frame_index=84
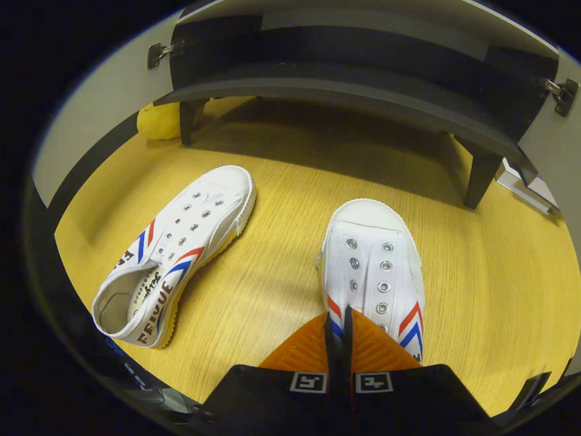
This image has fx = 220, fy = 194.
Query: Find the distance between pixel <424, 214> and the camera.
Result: about 8.0 inches
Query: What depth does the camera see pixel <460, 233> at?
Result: about 7.1 inches
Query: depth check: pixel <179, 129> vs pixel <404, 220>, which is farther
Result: pixel <179, 129>
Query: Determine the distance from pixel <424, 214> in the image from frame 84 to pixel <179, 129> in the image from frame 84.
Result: about 16.2 inches
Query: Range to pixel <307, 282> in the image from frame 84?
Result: about 6.7 inches
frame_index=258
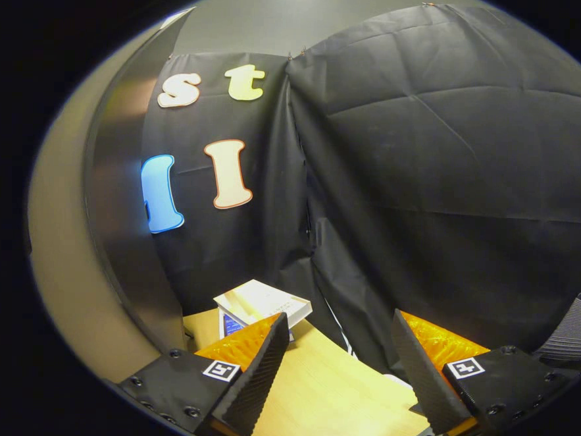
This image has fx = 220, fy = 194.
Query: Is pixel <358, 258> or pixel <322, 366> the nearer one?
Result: pixel <322, 366>
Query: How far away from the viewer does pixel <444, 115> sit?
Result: about 13.6 inches
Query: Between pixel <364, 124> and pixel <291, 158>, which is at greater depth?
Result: pixel <291, 158>
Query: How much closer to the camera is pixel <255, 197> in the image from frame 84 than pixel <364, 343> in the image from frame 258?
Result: 20.1 inches
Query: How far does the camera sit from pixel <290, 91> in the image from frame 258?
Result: about 33.8 inches
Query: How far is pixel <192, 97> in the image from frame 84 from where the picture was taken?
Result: about 7.8 inches
